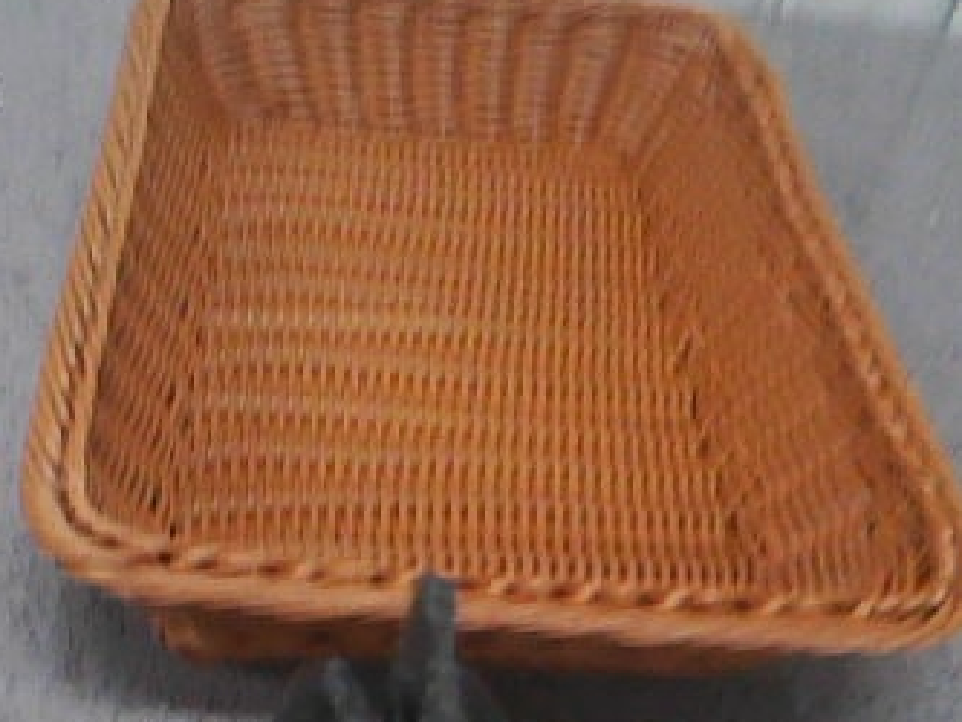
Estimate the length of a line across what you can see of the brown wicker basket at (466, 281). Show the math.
Real span ≈ 24.4 cm
Edges: (61, 304), (881, 329)
Apparent span = √((881 − 61)² + (329 − 304)²) = 820 px
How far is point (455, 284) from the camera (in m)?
0.516
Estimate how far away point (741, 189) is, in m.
0.514
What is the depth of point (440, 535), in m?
0.417
